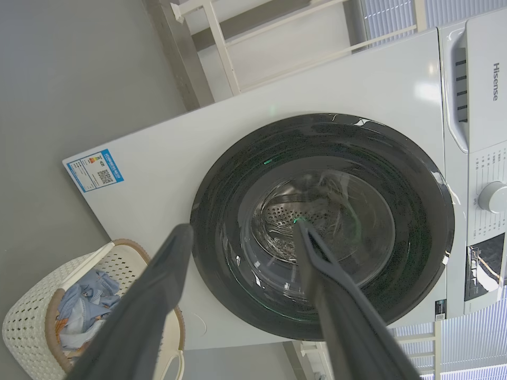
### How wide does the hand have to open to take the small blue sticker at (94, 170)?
6.2 cm

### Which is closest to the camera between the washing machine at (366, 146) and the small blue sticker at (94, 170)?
the washing machine

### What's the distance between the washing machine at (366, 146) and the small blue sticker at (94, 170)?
47.9 cm

